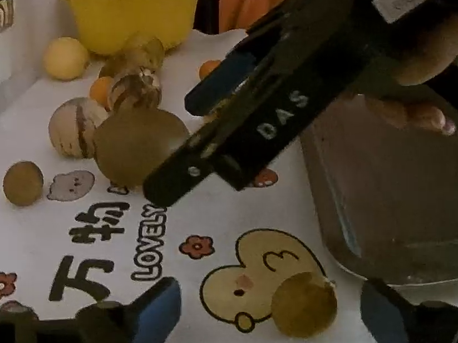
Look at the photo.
the small brown fruit near (305, 303)_width	2.6 centimetres
nearest to cam (the small brown fruit near (305, 303)|the yellow bowl)	the small brown fruit
